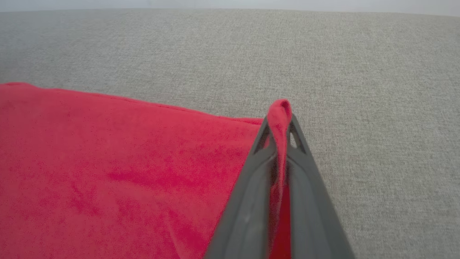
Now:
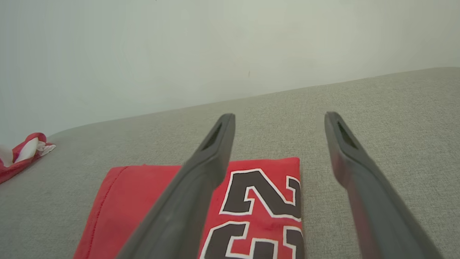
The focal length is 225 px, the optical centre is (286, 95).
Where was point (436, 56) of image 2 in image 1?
out of view
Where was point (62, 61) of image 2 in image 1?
out of view
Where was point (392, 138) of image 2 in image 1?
[369, 158]
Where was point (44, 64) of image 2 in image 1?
out of view
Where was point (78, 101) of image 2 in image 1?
out of view
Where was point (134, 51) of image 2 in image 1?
out of view
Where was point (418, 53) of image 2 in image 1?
out of view
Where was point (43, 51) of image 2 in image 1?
out of view
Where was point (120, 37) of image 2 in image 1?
out of view
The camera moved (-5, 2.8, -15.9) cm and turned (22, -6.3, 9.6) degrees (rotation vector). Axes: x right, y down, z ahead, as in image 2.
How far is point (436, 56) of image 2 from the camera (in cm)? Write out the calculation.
Match in image 1: out of view, so can't triangulate
Depth by eye ≈ 58.9 cm
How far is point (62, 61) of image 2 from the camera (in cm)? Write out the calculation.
Match in image 1: out of view, so can't triangulate
Depth by eye ≈ 66.0 cm
